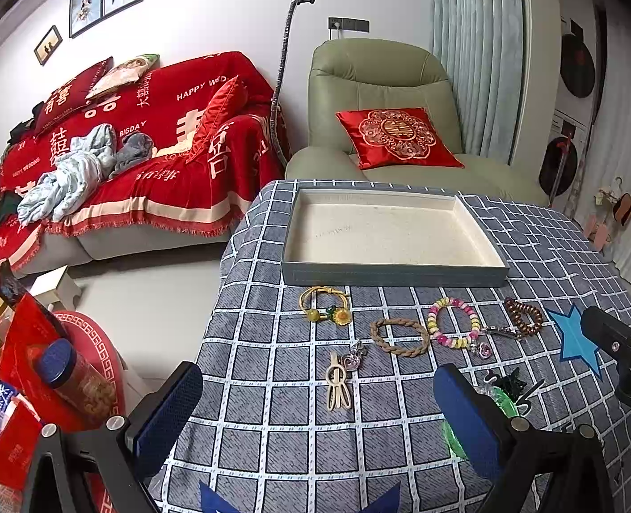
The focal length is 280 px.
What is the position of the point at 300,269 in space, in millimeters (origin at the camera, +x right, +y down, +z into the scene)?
(-16, 15, 312)

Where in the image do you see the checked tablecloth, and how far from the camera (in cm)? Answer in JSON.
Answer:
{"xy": [269, 453], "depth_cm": 17.6}

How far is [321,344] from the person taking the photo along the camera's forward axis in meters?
0.26

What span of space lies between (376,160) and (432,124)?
431mm

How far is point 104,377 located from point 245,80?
149.0cm

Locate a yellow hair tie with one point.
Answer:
(323, 308)

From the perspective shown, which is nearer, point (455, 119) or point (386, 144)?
point (386, 144)

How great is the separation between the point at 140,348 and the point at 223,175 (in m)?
0.73

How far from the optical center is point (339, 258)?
1.178ft

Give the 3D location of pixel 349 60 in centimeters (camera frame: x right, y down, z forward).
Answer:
(15.9, -96.1, 109.2)

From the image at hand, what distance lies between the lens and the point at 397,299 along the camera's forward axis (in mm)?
304

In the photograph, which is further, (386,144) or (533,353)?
(386,144)

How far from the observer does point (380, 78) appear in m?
1.13

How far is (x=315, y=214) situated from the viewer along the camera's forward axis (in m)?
0.46

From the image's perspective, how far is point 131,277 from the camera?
3.851 ft

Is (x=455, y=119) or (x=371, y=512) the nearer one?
(x=371, y=512)

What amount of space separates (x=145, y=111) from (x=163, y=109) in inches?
4.87

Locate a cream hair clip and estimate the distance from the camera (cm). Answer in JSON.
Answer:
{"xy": [338, 387], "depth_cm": 21.9}

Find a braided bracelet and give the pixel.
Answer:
(399,337)

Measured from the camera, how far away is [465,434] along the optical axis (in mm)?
67

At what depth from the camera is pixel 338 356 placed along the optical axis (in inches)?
9.70

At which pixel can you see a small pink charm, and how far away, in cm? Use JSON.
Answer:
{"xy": [352, 359], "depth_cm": 24.2}
